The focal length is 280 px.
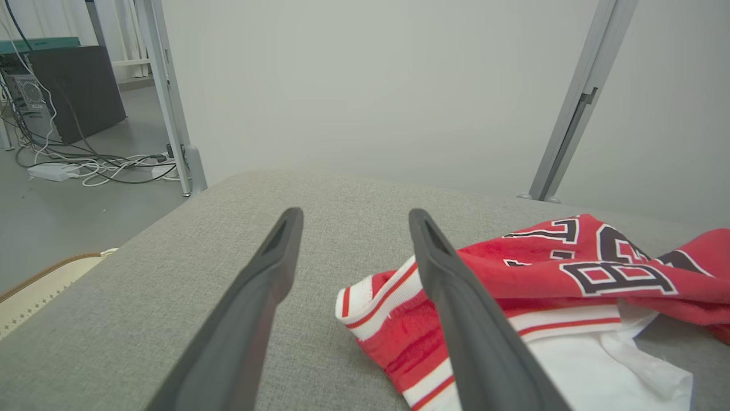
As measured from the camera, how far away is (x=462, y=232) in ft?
1.048

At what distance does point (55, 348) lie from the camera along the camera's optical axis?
0.188m

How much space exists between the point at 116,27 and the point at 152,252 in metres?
3.336

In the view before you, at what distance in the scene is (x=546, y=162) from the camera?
66.6 cm

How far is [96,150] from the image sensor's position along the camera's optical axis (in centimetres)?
145.6

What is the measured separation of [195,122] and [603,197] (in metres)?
1.136

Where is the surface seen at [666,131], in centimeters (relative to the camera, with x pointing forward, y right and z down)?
(57.6, 65.5, -14.2)

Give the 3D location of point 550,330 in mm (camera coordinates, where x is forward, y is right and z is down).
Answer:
(186, 126, 91)

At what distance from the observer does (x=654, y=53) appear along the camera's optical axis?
520 mm

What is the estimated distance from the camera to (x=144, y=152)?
1437 millimetres

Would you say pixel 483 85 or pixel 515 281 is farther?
pixel 483 85

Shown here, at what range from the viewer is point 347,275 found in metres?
0.254

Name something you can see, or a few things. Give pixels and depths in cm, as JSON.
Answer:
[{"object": "dark box", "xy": [74, 91], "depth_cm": 143.3}]

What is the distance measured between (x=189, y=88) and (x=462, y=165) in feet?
2.585

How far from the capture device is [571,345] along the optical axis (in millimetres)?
181

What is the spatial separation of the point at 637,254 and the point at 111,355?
41.4 centimetres

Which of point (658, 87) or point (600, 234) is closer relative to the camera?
point (600, 234)
